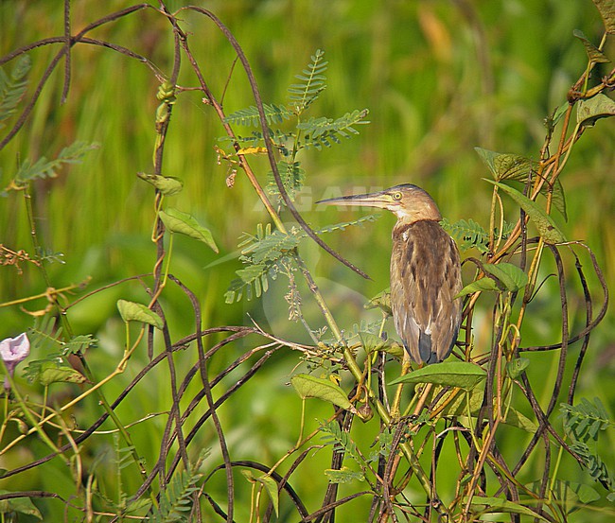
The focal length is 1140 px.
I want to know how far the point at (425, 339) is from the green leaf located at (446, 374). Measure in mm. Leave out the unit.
196

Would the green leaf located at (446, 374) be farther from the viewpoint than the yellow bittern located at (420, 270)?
No

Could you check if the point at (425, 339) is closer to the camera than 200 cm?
Yes

